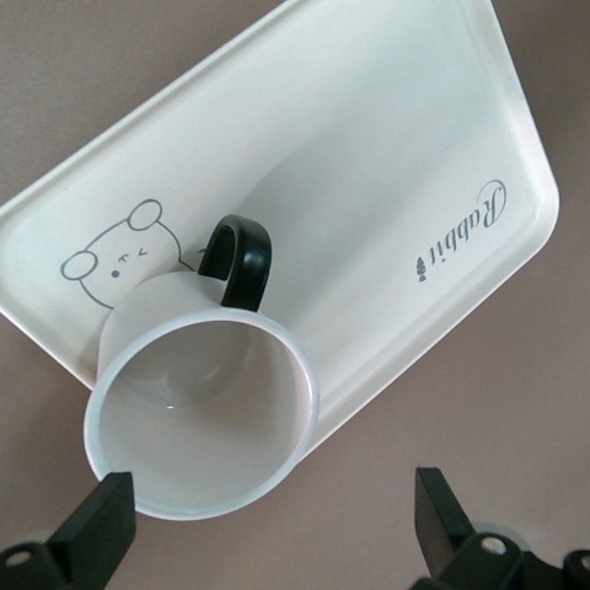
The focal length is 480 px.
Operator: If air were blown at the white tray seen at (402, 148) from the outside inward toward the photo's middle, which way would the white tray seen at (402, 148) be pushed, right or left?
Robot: Left.
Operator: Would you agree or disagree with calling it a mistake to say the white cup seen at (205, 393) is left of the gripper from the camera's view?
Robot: Disagree.
